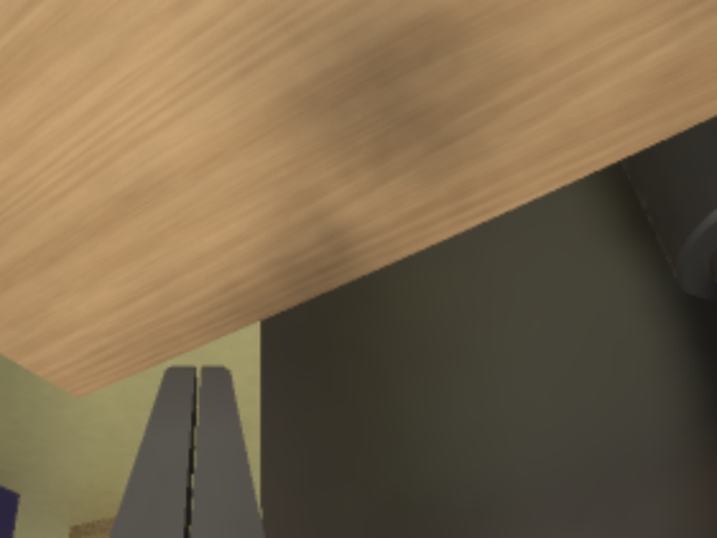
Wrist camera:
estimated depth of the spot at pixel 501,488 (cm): 46.7
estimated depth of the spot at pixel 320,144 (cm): 27.5
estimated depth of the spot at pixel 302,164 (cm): 28.3
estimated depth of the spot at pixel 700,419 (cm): 41.8
